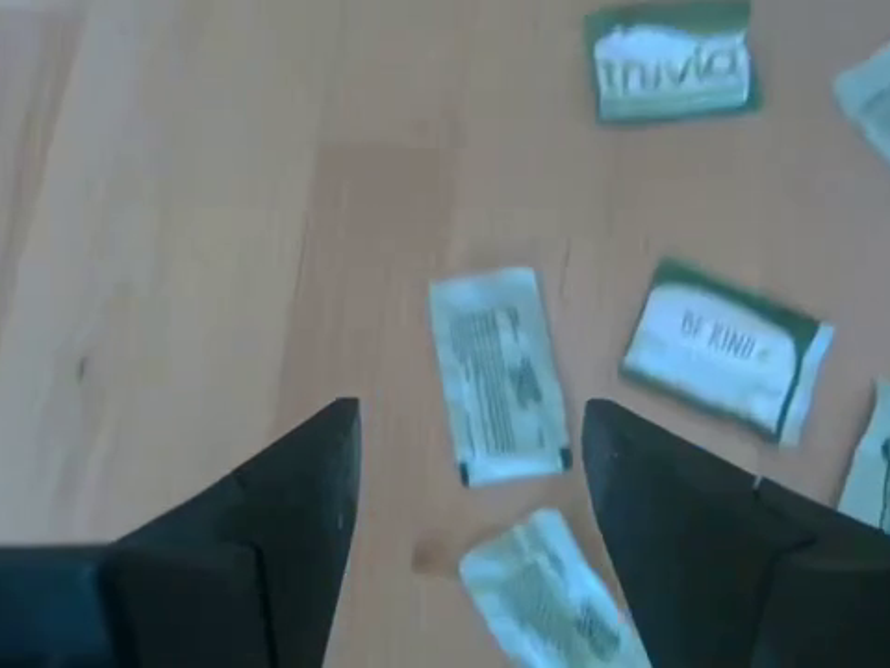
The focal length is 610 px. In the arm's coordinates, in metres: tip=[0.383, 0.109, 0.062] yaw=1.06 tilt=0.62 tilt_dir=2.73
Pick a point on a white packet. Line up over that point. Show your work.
White packet: at (501, 377)
Spot straight below the gripper: (462, 454)
Gap right in the picture ≈ 0.011 m
Gap up in the picture ≈ 0.022 m
Picture right, in the arm's axes = (cos(yaw), sin(yaw)) = (cos(1.06), sin(1.06)) = (0.489, 0.872)
Picture up, in the arm's axes = (-sin(yaw), cos(yaw)) = (-0.872, 0.489)
Move = gap right × picture right + gap up × picture up = 0.011 × (0.489, 0.872) + 0.022 × (-0.872, 0.489) = (-0.014, 0.020) m
Goal = tip + move = (0.383, 0.109) + (-0.014, 0.020) = (0.369, 0.129) m
Length of the move = √((-0.014)² + 0.020²) = 0.024 m
Lined up before the move (within 0.02 m)? 0.024 ≥ 0.02, so no
